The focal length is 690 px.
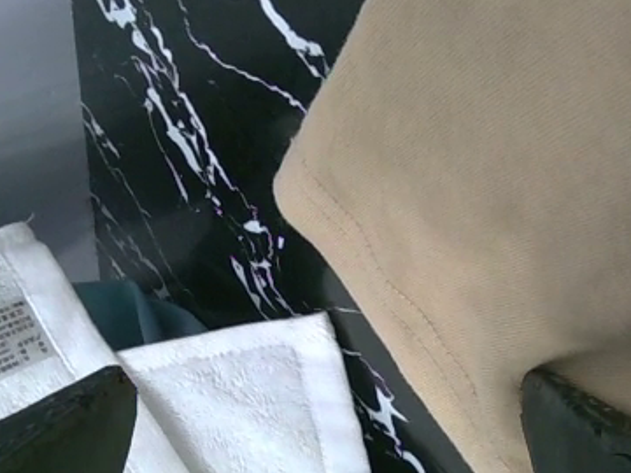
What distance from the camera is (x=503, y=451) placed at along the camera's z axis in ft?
0.520

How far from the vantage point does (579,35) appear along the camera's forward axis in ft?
0.339

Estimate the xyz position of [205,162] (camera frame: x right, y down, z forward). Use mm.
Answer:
(-39, -26, 247)

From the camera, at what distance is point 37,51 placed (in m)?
0.304

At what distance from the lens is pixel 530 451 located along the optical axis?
0.138m

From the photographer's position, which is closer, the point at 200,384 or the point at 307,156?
the point at 307,156

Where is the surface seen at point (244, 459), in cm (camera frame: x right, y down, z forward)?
(-2.5, 7.9, 23.7)

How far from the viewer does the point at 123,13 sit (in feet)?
0.823

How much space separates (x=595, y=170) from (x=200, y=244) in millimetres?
200

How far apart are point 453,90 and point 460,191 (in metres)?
0.020

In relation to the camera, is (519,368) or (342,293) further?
(342,293)

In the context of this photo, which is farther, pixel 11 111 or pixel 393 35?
pixel 11 111

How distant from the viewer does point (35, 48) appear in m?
0.302

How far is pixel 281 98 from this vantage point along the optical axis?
188mm

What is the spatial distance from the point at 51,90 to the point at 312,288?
0.181 meters

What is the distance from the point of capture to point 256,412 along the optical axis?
0.765ft

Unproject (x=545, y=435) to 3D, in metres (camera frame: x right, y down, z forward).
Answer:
(0.045, 0.039, 0.129)

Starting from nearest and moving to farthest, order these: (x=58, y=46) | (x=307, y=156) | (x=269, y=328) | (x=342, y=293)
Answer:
(x=307, y=156) < (x=342, y=293) < (x=269, y=328) < (x=58, y=46)

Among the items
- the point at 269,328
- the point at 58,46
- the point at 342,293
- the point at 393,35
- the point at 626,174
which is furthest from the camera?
the point at 58,46

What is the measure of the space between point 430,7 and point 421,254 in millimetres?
52

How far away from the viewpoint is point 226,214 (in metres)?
0.251

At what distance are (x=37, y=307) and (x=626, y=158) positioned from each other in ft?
0.683

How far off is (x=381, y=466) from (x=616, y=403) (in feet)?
0.394
